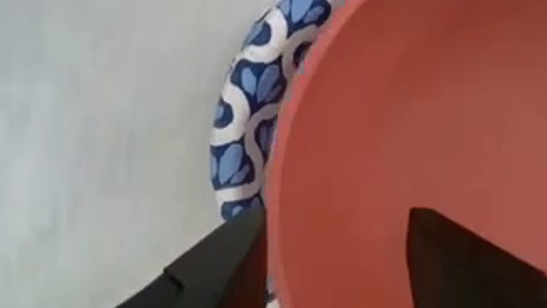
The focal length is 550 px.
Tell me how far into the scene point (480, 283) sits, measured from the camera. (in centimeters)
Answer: 7.3 centimeters
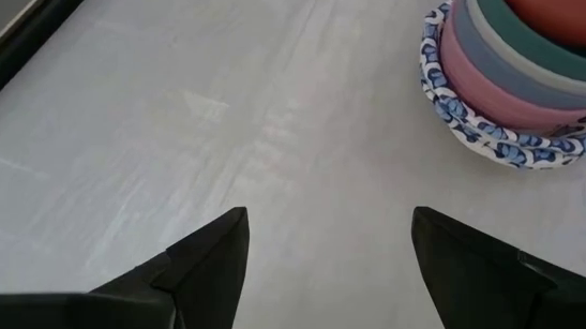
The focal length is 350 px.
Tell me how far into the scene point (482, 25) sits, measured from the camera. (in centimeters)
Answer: 20.6 centimeters
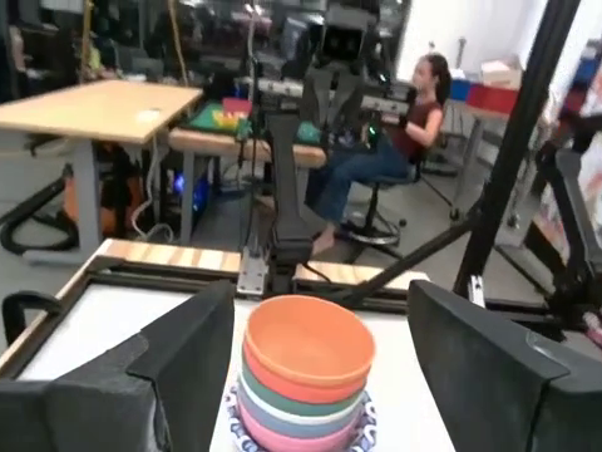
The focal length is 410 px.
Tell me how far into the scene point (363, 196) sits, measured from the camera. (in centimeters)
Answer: 380.8 centimeters
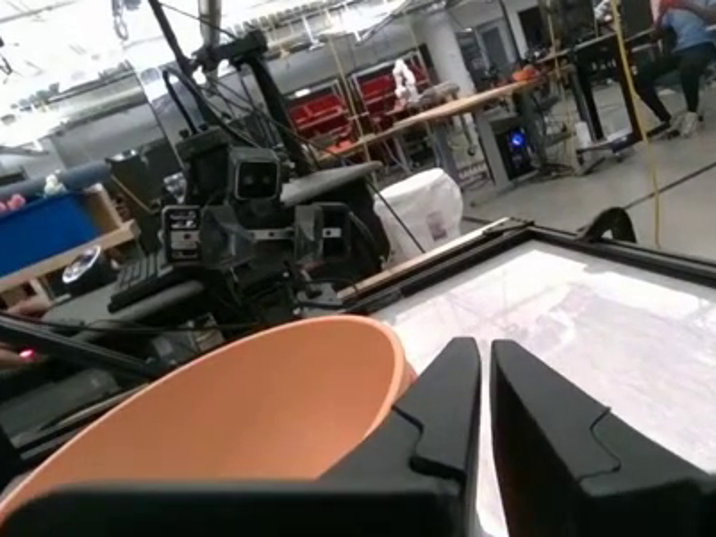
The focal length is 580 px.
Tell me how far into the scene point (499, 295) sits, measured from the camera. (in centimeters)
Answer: 70.3 centimeters
